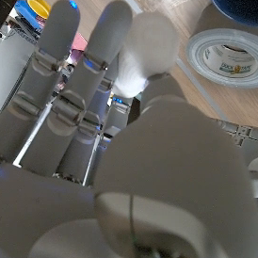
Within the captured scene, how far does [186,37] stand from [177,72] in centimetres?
13.0

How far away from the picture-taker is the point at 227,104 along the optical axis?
1.892 feet

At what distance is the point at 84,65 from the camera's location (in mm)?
102

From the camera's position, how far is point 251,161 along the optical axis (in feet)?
1.347

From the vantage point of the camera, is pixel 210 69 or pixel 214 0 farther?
pixel 210 69

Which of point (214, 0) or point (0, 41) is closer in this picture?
point (214, 0)

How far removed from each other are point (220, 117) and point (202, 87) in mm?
155

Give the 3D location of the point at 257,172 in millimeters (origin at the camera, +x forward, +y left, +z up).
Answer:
(401, -223, -72)

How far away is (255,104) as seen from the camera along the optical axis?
0.516 metres

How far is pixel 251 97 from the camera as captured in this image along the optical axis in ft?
1.625

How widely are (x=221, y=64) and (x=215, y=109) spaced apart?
26.8 cm

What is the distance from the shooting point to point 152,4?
37.8cm

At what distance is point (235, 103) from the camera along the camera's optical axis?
550 mm

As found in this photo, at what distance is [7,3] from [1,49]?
1.624 m

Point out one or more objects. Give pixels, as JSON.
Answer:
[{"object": "bandage", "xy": [145, 43]}, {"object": "grey tape roll", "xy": [238, 55]}]

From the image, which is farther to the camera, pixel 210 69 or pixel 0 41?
pixel 0 41

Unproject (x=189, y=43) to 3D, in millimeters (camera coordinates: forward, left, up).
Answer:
(344, -93, 124)

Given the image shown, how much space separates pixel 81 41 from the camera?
2.364 feet
